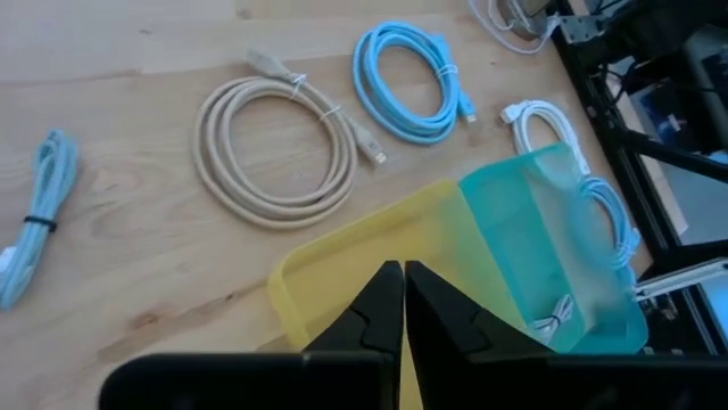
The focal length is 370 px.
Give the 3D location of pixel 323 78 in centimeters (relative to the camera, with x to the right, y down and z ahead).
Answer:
(-4.4, -13.3, 37.4)

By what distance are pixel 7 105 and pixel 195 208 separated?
0.133m

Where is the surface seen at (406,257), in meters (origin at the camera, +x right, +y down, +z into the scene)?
(0.040, 0.049, 0.370)

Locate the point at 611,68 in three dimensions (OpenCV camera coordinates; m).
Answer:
(0.423, -0.242, 0.632)

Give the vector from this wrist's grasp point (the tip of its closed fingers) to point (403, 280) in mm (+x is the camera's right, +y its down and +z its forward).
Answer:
(-1, -1, -17)

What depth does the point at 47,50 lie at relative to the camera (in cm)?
26.2

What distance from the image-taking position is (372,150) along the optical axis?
36.8cm

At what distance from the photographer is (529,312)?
43.7 centimetres

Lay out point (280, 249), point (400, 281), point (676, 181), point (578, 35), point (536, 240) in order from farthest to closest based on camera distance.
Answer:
point (676, 181) → point (578, 35) → point (536, 240) → point (280, 249) → point (400, 281)

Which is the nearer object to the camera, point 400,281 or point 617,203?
point 400,281

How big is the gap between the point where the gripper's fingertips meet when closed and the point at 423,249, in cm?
27.7

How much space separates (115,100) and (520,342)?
32.1cm

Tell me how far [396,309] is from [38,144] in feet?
0.960

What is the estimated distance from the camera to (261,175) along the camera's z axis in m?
0.317

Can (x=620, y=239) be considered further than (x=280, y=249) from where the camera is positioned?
Yes

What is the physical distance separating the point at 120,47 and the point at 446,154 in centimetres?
32.8

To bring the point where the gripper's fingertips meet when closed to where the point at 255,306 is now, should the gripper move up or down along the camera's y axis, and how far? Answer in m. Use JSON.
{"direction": "down", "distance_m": 0.058}

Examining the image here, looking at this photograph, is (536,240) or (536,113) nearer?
(536,240)

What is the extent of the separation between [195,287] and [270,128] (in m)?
0.150

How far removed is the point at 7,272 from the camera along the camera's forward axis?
0.695 feet

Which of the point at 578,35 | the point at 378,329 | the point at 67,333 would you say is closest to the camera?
the point at 378,329

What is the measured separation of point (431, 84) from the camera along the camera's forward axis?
0.450m

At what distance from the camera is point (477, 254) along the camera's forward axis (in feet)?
1.152

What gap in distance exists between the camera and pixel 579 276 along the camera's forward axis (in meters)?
0.496

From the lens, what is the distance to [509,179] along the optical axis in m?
0.475

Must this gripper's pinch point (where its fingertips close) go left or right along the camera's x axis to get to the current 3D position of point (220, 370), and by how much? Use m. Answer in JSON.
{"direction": "left", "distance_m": 0.024}

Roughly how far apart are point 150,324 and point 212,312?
0.040 m
